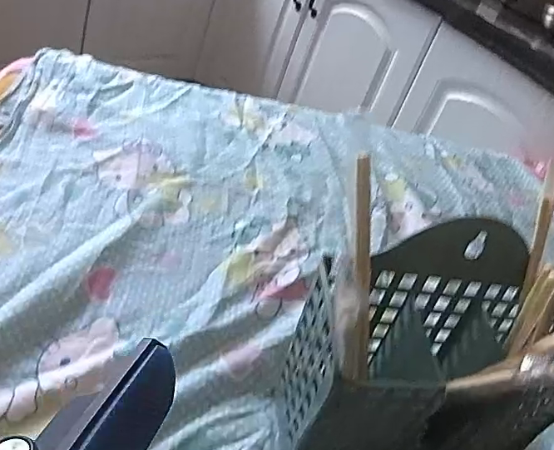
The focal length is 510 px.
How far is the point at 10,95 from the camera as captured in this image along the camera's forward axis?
1.681 feet

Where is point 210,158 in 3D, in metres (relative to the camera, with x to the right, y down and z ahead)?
(-0.071, -0.069, 0.535)

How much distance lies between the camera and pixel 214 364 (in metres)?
0.343

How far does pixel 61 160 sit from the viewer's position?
46.9 centimetres

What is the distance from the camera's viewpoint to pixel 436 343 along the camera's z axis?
13.26 inches

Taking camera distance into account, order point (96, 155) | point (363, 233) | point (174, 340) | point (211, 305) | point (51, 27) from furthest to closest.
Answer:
1. point (51, 27)
2. point (96, 155)
3. point (211, 305)
4. point (174, 340)
5. point (363, 233)

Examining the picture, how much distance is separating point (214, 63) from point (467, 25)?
97.2cm

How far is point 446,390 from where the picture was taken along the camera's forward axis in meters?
0.251

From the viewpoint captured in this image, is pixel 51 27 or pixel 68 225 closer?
pixel 68 225

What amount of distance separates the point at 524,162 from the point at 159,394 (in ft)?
2.872

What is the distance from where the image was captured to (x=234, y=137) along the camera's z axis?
1.909 ft

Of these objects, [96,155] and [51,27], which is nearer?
[96,155]

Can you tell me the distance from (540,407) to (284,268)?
0.238 metres

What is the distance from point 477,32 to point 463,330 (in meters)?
0.724

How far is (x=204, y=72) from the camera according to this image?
170.2 centimetres

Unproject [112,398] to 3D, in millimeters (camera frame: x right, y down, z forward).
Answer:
(-33, 34, 94)

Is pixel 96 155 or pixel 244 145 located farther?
pixel 244 145

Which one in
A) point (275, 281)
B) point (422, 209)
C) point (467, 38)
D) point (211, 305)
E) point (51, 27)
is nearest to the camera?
point (211, 305)

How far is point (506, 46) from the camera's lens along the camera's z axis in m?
0.805

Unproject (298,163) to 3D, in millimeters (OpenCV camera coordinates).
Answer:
(23, -69, 578)

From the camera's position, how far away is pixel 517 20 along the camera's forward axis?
99.8 cm

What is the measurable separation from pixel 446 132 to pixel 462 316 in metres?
0.724

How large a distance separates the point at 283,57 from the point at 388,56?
1.246 ft
